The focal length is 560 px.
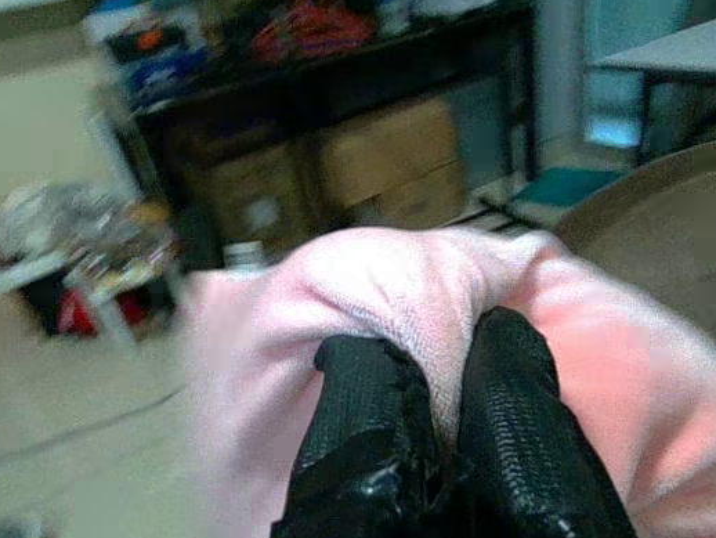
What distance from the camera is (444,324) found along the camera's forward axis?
3.11 inches

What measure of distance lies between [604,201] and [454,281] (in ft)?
1.982

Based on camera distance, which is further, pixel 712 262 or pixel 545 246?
pixel 712 262

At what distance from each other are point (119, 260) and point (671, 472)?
63.38 inches

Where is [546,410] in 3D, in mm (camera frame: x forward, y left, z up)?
(65, -22, -17)

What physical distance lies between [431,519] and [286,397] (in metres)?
0.053

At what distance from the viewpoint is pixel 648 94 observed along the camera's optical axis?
35.15 inches

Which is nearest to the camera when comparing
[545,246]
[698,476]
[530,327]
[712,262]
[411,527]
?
[411,527]

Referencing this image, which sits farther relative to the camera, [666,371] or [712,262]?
[712,262]

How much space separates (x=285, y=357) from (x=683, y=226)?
0.587 m

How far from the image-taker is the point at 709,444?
101 mm

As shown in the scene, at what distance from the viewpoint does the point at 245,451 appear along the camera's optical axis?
0.121 meters

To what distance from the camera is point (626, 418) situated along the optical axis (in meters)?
0.099

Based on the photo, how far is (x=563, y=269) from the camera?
0.126 meters

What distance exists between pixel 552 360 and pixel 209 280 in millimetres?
109

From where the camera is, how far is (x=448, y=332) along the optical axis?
0.078m

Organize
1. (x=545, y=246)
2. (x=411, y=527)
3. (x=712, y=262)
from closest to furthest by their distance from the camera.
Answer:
(x=411, y=527), (x=545, y=246), (x=712, y=262)

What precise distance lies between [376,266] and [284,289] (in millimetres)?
26

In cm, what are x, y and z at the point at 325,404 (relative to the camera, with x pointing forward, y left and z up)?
(7.1, 0.4, -1.7)

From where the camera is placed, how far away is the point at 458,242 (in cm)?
9.8

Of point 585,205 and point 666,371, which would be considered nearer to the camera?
point 666,371

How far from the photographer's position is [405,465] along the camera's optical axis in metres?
0.060

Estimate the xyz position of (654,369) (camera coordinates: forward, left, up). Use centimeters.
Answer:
(10.6, -5.7, -2.0)
